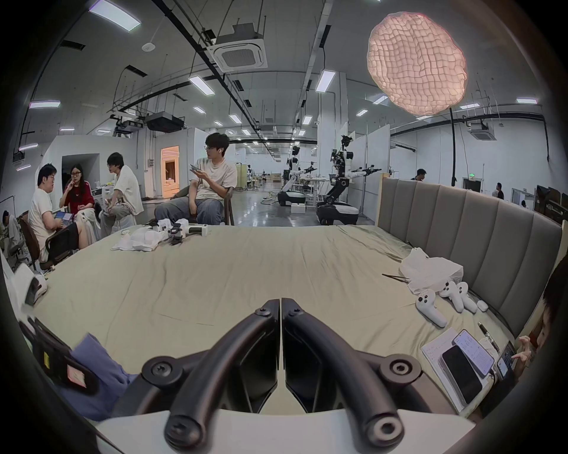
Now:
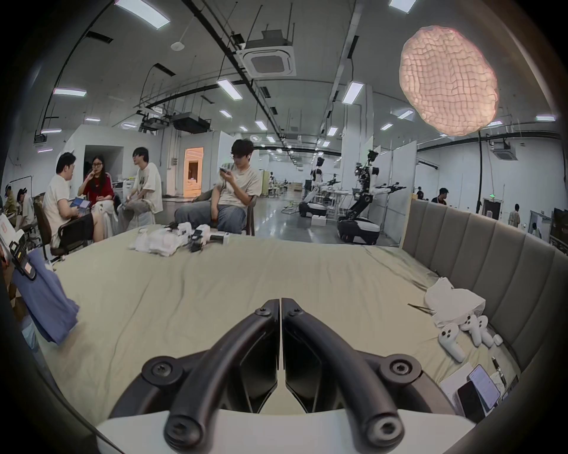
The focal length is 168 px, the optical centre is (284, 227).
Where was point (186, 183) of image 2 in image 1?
[164, 184]
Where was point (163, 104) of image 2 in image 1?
[136, 106]
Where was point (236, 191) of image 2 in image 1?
[211, 185]
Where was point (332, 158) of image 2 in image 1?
[309, 147]
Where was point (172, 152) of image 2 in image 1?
[147, 153]
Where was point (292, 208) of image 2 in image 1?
[271, 198]
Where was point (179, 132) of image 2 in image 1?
[153, 133]
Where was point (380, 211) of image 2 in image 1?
[358, 194]
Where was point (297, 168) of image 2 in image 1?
[274, 159]
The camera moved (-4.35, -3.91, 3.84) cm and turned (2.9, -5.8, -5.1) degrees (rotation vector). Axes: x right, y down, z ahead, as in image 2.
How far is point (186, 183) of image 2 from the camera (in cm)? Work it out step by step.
In image 1: (164, 184)
Lens distortion: too large to triangulate
Estimated depth ~ 673.3 cm
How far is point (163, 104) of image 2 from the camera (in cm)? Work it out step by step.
In image 1: (136, 106)
Lens distortion: too large to triangulate
Estimated depth ~ 452.9 cm
